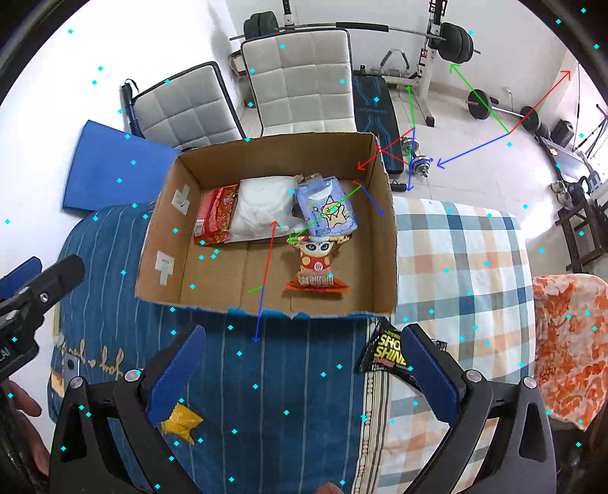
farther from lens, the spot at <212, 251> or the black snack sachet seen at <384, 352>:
The spot at <212, 251>
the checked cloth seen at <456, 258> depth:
0.336 m
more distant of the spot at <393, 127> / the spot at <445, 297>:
The spot at <393, 127>
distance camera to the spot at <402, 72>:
1.558 m
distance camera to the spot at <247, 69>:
0.701 m
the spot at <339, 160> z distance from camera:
0.374 m
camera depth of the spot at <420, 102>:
1.576 m
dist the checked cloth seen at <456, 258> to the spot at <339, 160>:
0.260 m
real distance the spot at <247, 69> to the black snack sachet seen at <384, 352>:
1.017 m
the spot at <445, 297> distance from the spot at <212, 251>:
0.394 m
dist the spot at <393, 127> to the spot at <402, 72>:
1.005 m
